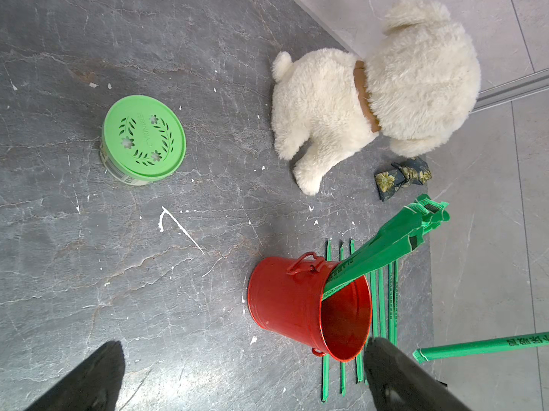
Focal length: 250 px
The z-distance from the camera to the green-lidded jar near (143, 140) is 21.3 centimetres.
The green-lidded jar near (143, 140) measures 6.8 centimetres across.
